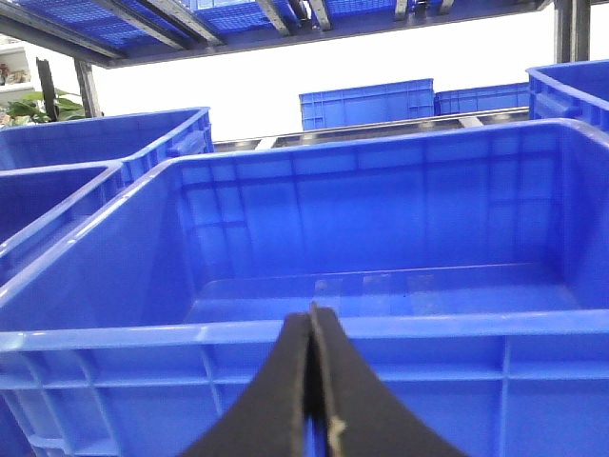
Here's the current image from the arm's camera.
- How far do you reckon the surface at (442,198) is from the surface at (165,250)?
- Roughly 296 mm in a straight line.
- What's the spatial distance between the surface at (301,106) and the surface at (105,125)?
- Best guess: 767 mm.
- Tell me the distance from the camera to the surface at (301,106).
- Somewhere near 1521 mm.
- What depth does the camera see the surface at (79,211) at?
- That's 441 mm.
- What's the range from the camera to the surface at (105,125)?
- Its depth is about 871 mm.
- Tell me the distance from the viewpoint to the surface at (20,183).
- Depth: 561 mm.
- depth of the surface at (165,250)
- It's about 483 mm away.
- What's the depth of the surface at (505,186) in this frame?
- 489 mm from the camera.
